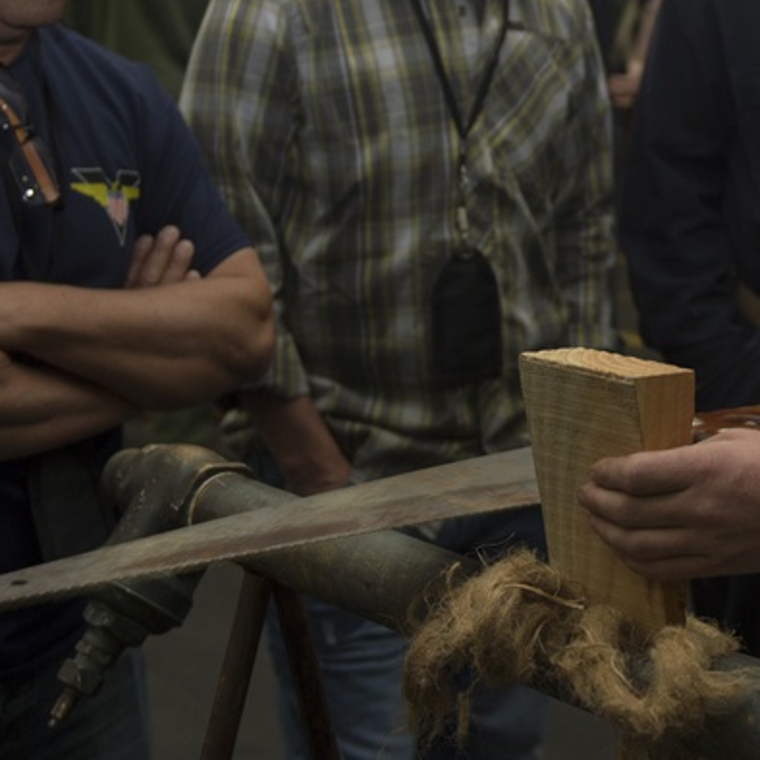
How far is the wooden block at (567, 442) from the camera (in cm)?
137.2
